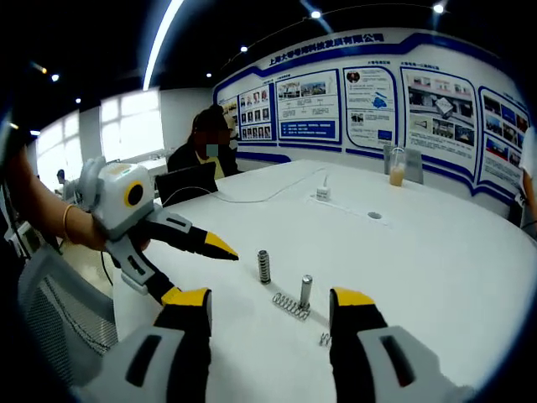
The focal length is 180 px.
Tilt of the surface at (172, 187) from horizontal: 71°
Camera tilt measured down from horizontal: 22°
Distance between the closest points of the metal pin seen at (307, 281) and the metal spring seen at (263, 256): 6.1 cm
